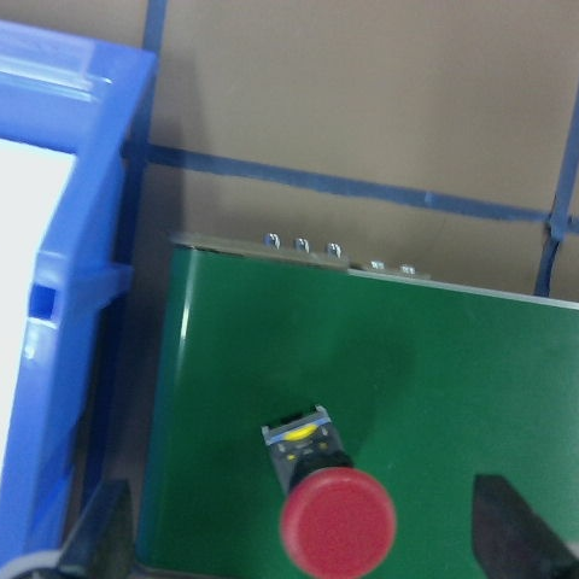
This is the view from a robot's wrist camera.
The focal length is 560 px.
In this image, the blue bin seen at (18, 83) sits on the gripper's left.
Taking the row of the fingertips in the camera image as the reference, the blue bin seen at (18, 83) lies above it.
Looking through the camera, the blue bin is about 241 mm away.
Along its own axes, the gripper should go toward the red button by 17 mm right and 28 mm down.
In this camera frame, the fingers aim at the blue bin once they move up.
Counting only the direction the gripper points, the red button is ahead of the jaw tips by 36 mm.
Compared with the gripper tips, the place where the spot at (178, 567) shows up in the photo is lower.
